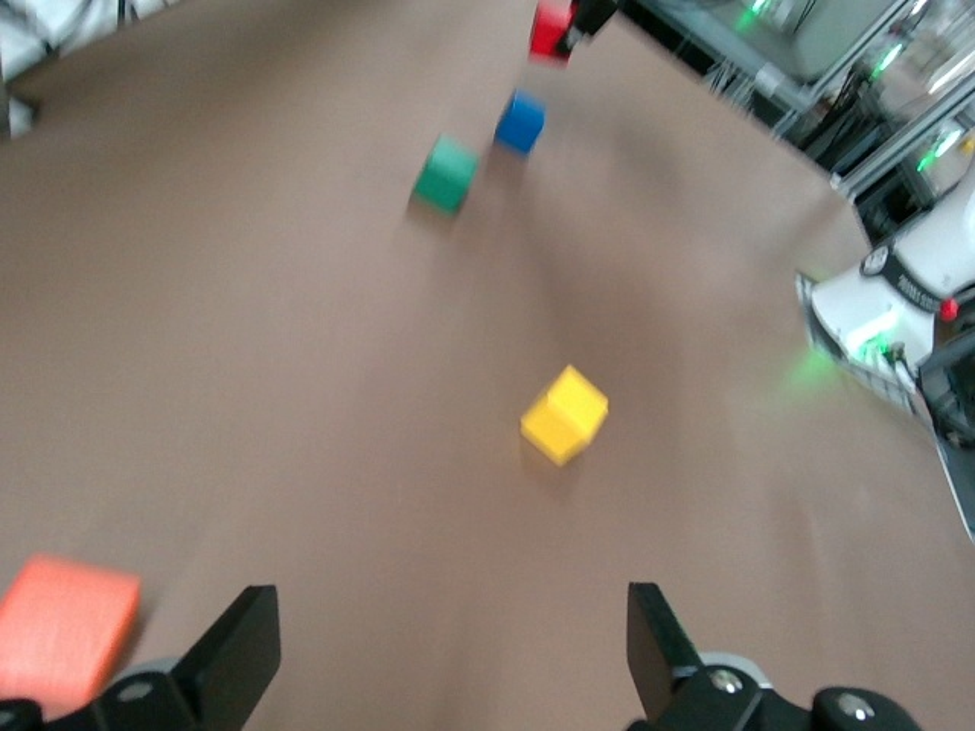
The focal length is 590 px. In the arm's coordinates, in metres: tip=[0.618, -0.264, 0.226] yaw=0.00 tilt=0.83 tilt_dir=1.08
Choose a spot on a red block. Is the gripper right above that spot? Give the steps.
Red block: at (66, 609)
Spot straight below the gripper: (291, 696)
Error right in the picture ≈ -0.117 m
Error up in the picture ≈ 0.028 m
Picture right, in the arm's axes = (cos(yaw), sin(yaw)) = (cos(0.00), sin(0.00)) = (1.000, 0.000)
Picture up, in the arm's axes = (-sin(yaw), cos(yaw)) = (0.000, 1.000)
Move = error right × picture right + error up × picture up = -0.117 × (1.000, 0.000) + 0.028 × (0.000, 1.000) = (-0.117, 0.028) m
Goal = tip + move = (0.618, -0.264) + (-0.117, 0.028) = (0.501, -0.236) m
Distance to move = √((-0.117)² + 0.028²) = 0.120 m
Lined up (within 0.02 m)? 0.120 ≥ 0.02, so no
